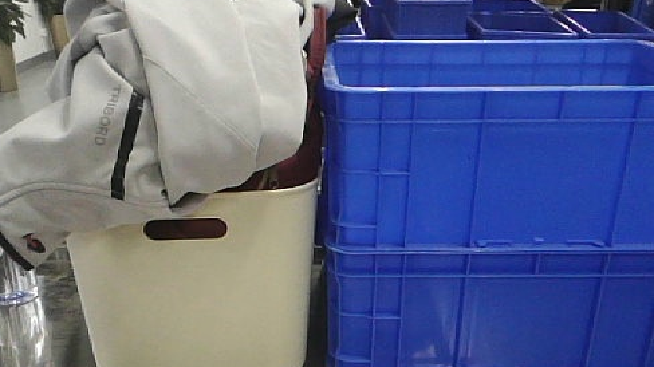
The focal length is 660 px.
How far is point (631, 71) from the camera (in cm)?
85.9
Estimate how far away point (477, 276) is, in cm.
67.1
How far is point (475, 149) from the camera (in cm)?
61.4
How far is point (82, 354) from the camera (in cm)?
79.4
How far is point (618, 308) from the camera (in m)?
0.698
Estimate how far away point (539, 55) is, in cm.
87.4
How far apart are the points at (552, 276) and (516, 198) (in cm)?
9.8
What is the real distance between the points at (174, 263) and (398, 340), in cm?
24.9
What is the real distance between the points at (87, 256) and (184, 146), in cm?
19.5
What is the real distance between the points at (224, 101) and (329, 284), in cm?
26.1
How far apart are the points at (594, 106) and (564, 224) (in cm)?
11.5
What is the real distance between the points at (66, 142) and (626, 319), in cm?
57.6
